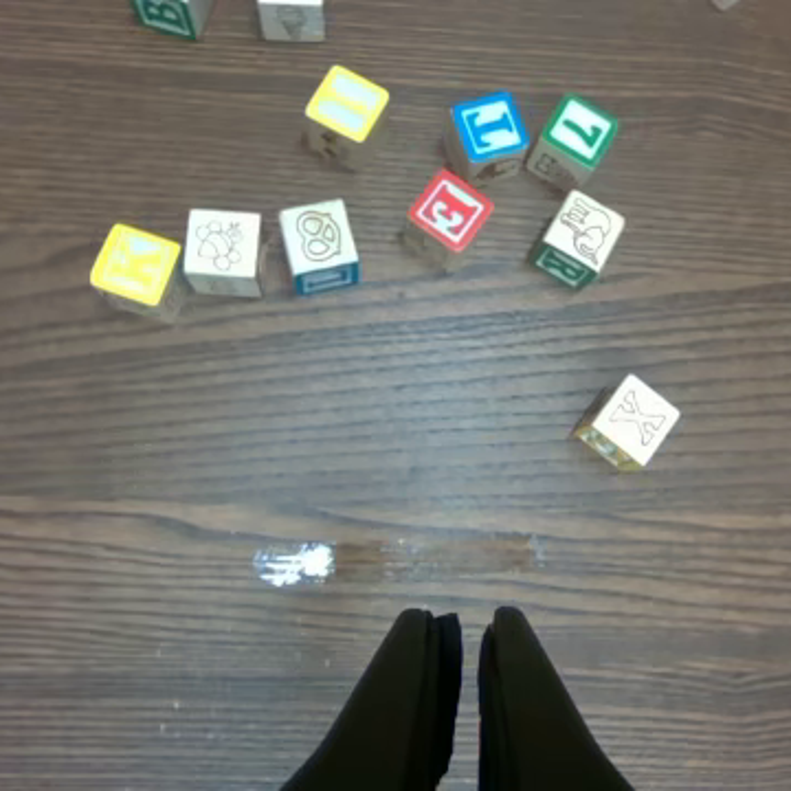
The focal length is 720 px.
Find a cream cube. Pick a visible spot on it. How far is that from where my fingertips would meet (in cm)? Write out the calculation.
Where the fingertips would meet: pixel (437, 649), depth ≈ 9.5 cm
Cream cube: pixel (225, 249), depth ≈ 30.6 cm
Forward = object depth - fingertip depth = 30.6 - 9.5 = 21.1 cm
Right of the fingertips ≈ -9.3 cm
Down from the fingertips ≈ -9.7 cm
Straight-line distance = √(forward² + right² + down²) = √(21.1² + (-9.3)² + (-9.7)²) = 25.0 cm
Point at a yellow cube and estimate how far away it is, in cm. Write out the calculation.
Position in the image: (137, 277)
Edges: (129, 310), (154, 235)
Size in pixels = √((154 - 129)² + (310 - 235)²) = 79 px
True size ≈ 3.4 cm
Depth = focal length · true size / size in pixels = 720 · 3.4 / 79 = 31.0 cm
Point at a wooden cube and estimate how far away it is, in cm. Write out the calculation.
Position in the image: (629, 420)
Edges: (596, 399), (657, 445)
Size in pixels = √((657 - 596)² + (445 - 399)²) = 76 px
True size ≈ 3.4 cm
Depth = focal length · true size / size in pixels = 720 · 3.4 / 76 = 32.2 cm
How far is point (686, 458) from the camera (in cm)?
34.8
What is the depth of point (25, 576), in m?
0.303
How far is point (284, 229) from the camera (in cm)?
31.2
